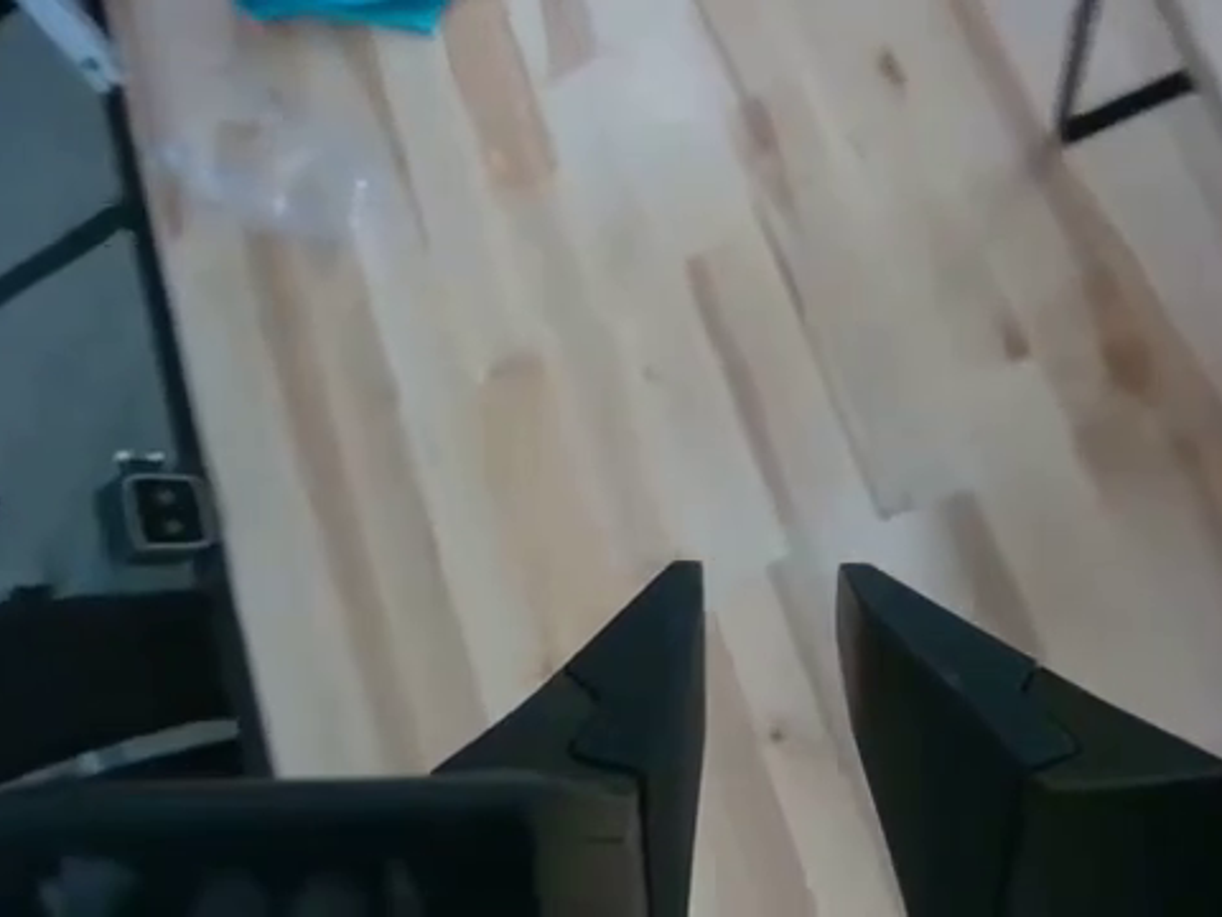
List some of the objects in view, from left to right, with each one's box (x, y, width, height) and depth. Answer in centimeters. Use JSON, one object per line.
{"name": "clear plastic bag", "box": [155, 74, 237, 168], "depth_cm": 50.2}
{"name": "black metal bracket", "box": [1054, 0, 143, 145], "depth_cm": 36.2}

